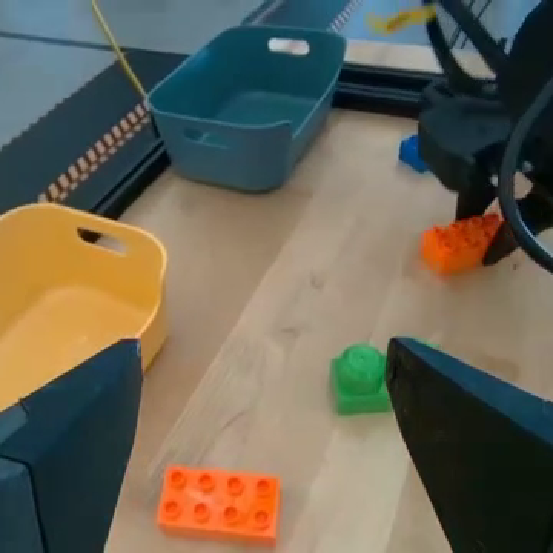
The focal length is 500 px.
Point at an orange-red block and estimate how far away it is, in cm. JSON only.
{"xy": [220, 504], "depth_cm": 26.6}
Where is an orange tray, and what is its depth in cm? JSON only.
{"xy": [42, 294], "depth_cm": 39.6}
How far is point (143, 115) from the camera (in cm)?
219.6
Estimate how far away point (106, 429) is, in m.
0.083
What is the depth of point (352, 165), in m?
0.486
